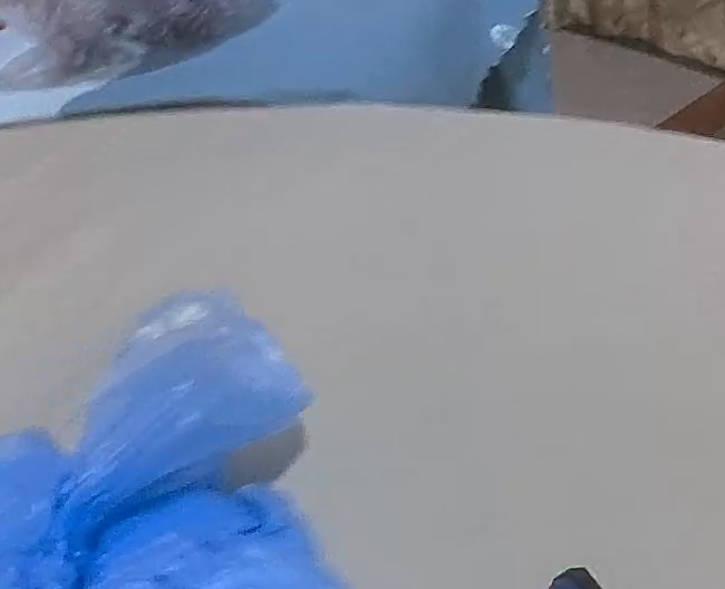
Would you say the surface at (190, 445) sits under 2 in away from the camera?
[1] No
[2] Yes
[1] No
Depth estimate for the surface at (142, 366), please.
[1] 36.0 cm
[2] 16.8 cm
[2] 16.8 cm
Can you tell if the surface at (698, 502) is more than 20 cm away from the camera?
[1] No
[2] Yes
[1] No
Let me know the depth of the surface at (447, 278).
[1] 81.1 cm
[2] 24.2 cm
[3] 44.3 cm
[2] 24.2 cm
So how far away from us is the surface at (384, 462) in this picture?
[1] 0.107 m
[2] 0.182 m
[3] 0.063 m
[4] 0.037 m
[2] 0.182 m
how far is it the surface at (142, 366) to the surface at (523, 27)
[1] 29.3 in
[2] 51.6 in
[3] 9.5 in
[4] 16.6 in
[1] 29.3 in
